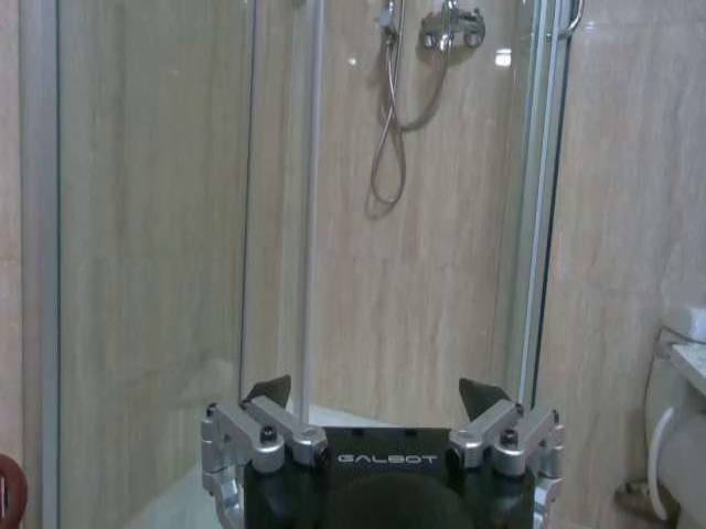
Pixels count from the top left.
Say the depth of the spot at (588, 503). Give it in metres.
1.113 metres

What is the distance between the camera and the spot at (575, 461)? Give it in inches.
44.1 inches

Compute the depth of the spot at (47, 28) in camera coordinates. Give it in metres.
0.571 metres

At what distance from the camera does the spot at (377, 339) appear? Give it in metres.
1.261 metres

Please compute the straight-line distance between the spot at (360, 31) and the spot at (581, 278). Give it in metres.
0.959 metres

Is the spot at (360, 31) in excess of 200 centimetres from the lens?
nope

